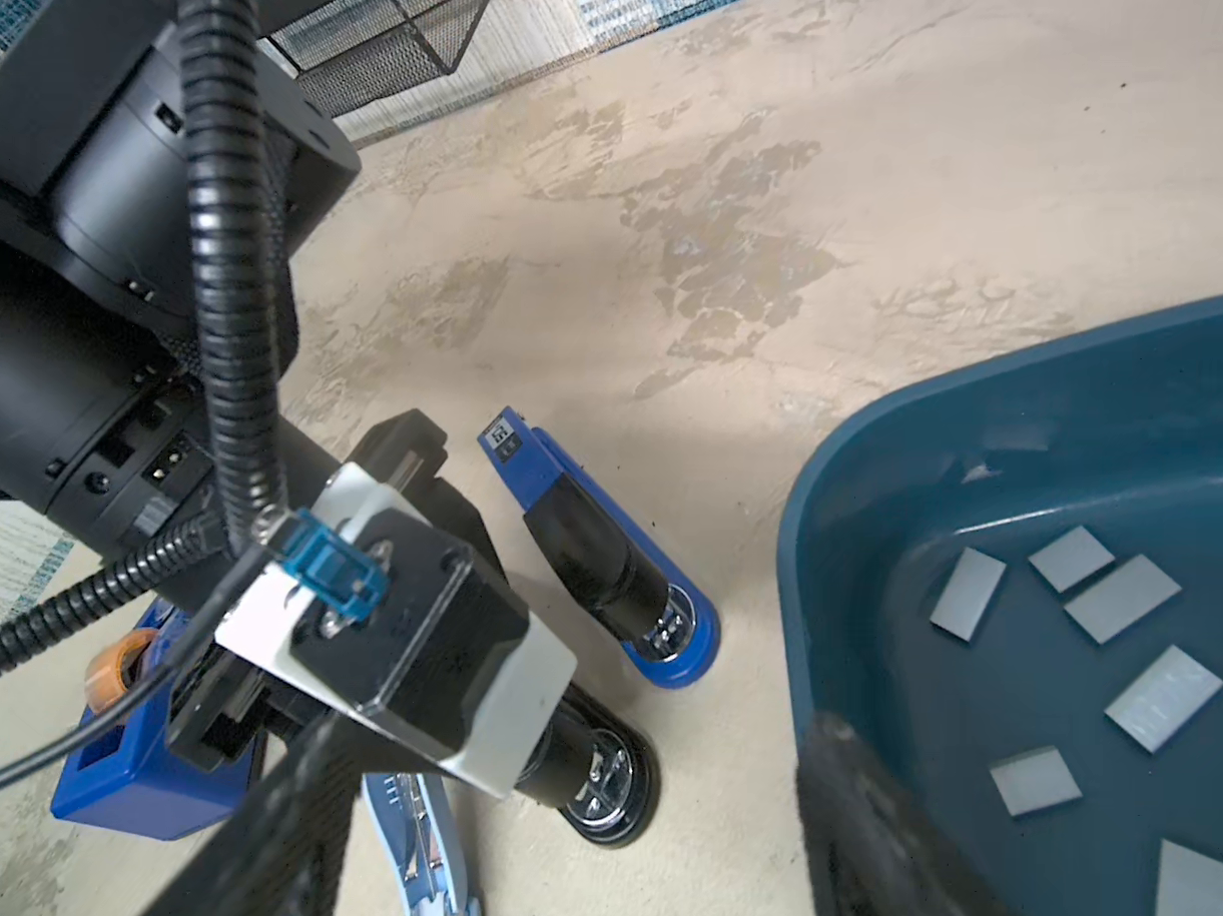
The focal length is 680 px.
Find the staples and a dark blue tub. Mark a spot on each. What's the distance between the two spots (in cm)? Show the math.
Staples: pixel (1165, 698), depth ≈ 17.7 cm
Dark blue tub: pixel (801, 534), depth ≈ 19.4 cm
Difference across the image ≈ 9.7 cm
Depth difference = 19.4 - 17.7 = 1.7 cm
Straight-line distance = √(difference across the image² + depth difference²) = √(9.7² + 1.7²) = 9.8 cm
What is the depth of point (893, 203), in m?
0.328
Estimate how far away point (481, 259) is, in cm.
50.9
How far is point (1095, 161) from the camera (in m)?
0.284
